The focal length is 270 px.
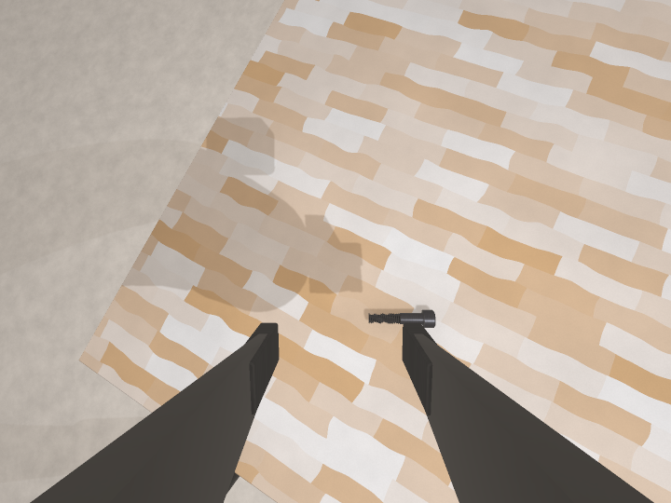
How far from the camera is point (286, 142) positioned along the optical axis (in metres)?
0.234

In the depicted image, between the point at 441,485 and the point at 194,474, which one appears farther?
the point at 441,485

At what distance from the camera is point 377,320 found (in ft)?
0.628

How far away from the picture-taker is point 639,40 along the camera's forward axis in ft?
0.679

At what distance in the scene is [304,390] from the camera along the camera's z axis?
0.198 metres

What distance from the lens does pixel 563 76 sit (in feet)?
0.691

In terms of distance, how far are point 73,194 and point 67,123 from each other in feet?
1.037

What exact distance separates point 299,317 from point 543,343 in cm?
17.3

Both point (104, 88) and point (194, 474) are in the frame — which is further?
point (104, 88)

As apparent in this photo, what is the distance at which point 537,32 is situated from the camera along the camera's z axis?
0.220 m

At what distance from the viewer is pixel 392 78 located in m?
0.230

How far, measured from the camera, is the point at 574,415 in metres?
0.173

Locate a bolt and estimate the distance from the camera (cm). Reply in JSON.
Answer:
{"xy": [406, 318], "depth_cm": 18.7}

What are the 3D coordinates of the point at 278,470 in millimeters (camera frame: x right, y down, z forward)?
(-41, 158, 192)

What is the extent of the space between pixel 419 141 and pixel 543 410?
211 millimetres

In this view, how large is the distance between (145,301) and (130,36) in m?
1.454

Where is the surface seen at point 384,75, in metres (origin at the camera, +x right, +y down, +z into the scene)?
(0.043, -0.153, 0.232)

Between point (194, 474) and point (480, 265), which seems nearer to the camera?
point (194, 474)
